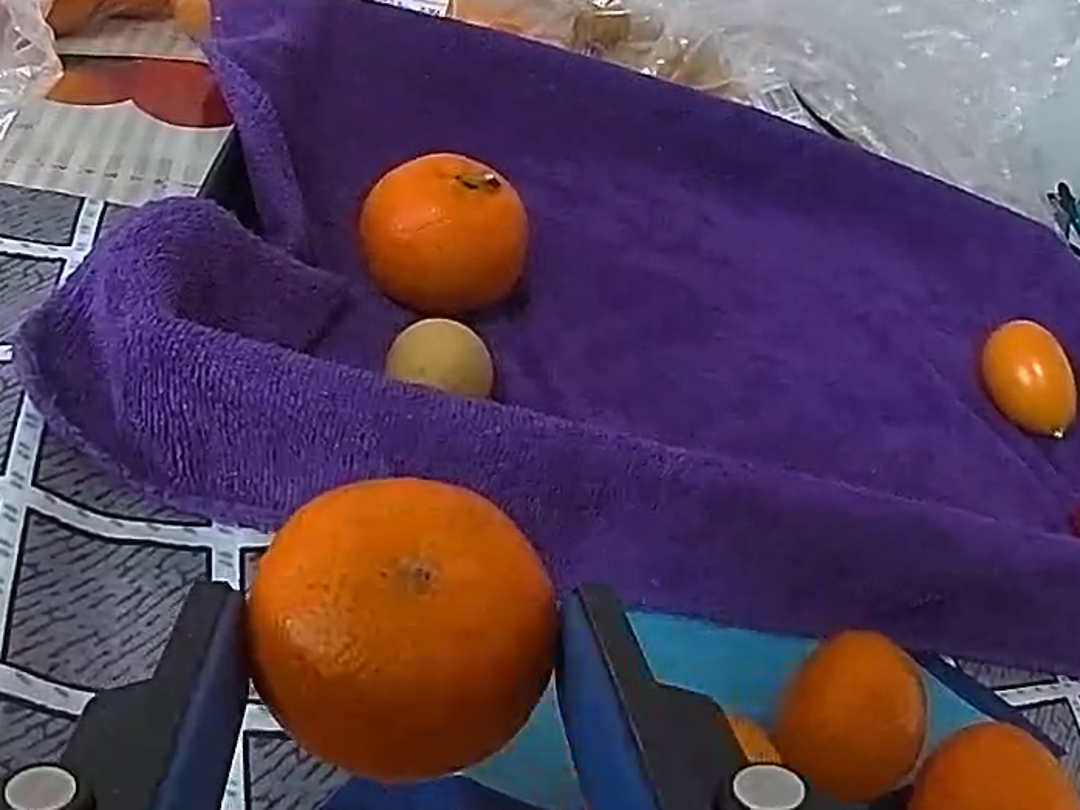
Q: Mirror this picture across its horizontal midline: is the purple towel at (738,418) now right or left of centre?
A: right
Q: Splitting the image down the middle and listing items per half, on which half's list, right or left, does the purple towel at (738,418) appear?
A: right
